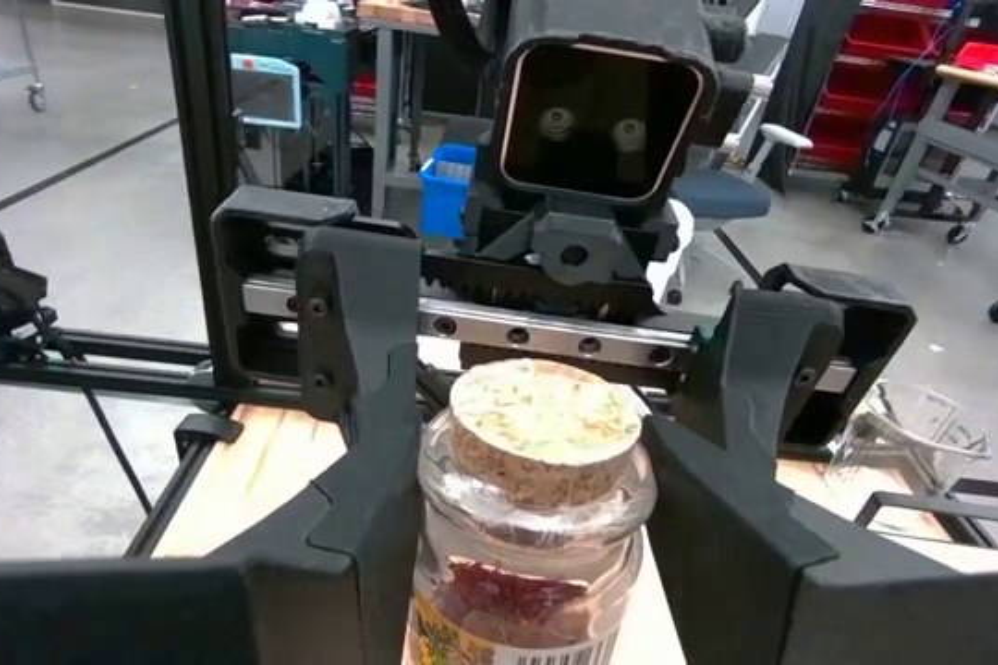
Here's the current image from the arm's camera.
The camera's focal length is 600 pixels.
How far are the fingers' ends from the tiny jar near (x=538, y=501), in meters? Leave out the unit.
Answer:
0.027
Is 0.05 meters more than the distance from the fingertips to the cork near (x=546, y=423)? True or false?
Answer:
True.
